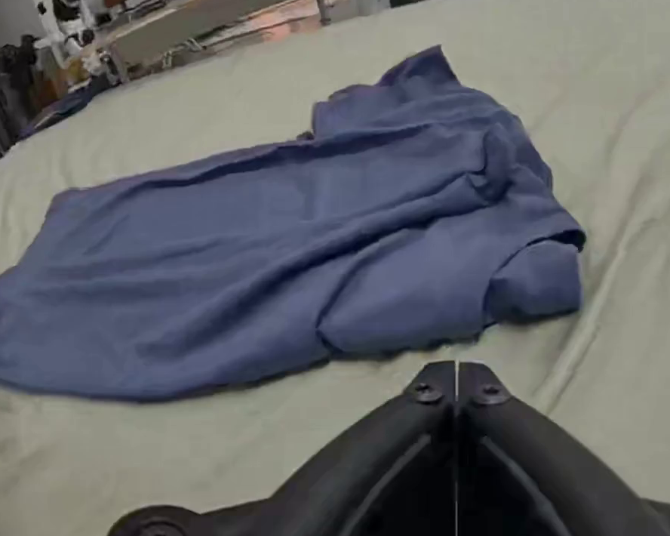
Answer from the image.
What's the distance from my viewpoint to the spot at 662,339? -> I'd estimate 18.3 centimeters.
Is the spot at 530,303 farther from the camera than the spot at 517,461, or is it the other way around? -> The spot at 530,303 lies farther out.
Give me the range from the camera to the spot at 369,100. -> 46.2 centimeters.
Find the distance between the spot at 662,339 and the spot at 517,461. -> Around 17.5 centimeters.
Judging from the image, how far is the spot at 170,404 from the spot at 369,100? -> Around 36.7 centimeters, point to point.
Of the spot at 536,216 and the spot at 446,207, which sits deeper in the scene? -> It's the spot at 446,207.
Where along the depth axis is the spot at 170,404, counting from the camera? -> The spot at 170,404 sits about 29.5 centimeters away.
